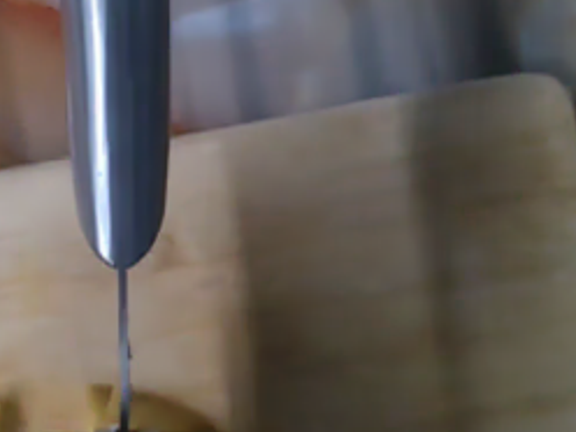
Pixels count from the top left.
Could you estimate how far point <191, 407> is from the camera? Reply in plain English.

Looks like 32.5cm.

Could you estimate how far point <235, 402> is from the camera? Reply in plain English.

Looks like 32.7cm.

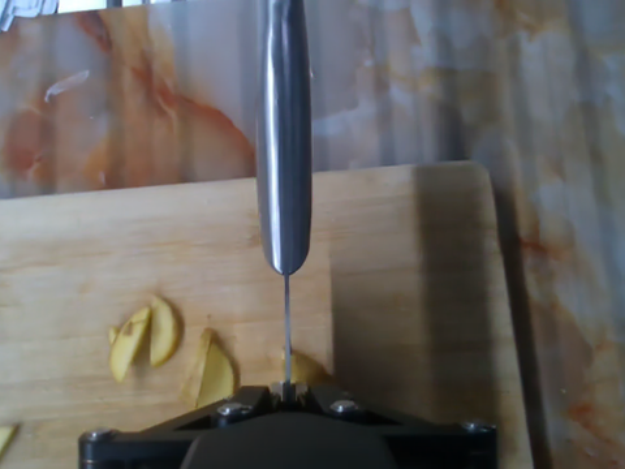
Could you estimate how far point <266, 335> is from the camera? Reply in plain English.

Looks like 31.0cm.

Could you estimate how far point <621, 447> is from the camera? Reply in plain English.

Looks like 31.8cm.

